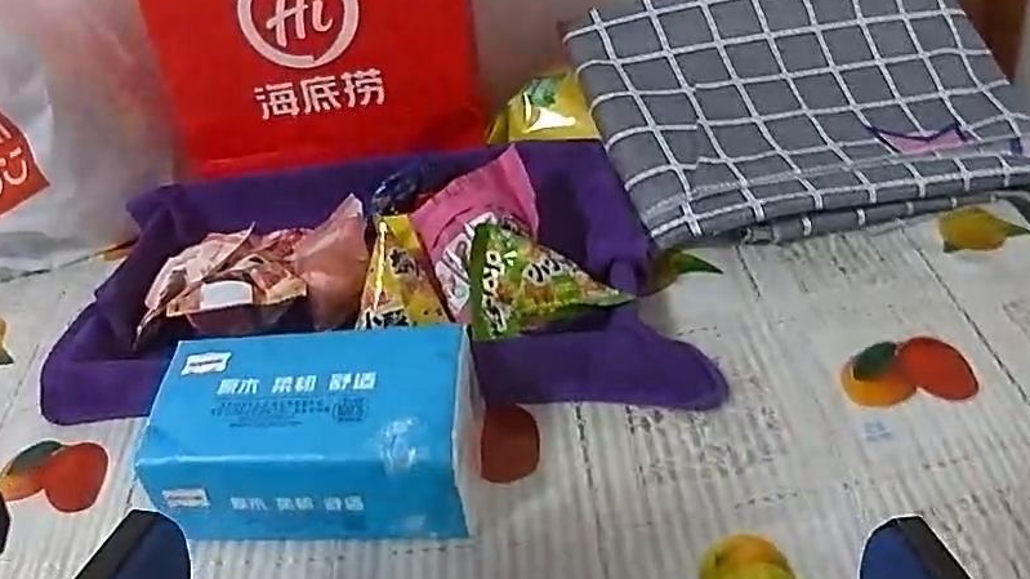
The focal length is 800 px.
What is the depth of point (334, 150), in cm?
56.9
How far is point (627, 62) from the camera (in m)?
0.577
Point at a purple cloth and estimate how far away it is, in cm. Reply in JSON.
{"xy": [607, 353], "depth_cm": 39.7}
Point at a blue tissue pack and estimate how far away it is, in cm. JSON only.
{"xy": [349, 430], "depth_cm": 33.2}
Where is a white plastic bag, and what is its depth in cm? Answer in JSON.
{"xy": [5, 110], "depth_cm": 47.0}
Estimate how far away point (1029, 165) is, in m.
0.510
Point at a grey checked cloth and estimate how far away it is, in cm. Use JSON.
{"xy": [829, 98], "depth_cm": 56.0}
